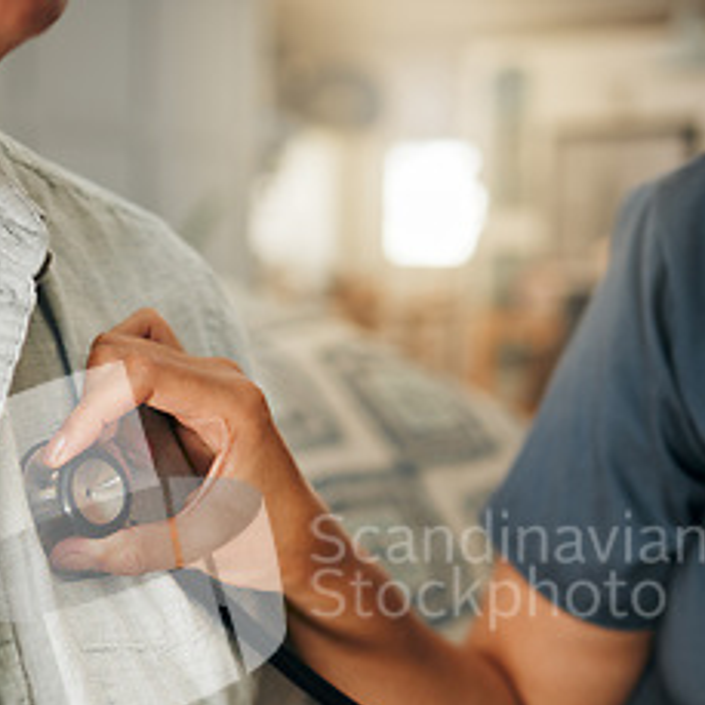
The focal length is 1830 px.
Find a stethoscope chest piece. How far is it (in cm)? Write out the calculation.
Position in the image: (78, 494)
Edges: (29, 494), (130, 494)
Apparent size = 130 - 29 = 101 px
Real size ≈ 4.4 cm
Distance = focal length * real size / apparent size = 1830 * 4.4 / 101 = 79.7 cm
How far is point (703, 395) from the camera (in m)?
0.98
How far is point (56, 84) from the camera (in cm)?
93.4
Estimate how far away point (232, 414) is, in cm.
84.9
